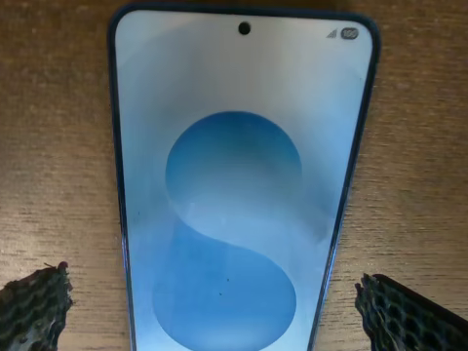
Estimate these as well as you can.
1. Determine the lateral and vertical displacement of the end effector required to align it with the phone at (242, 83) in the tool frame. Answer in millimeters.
right 7 mm / up 55 mm
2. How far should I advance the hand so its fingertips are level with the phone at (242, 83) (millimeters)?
27 mm
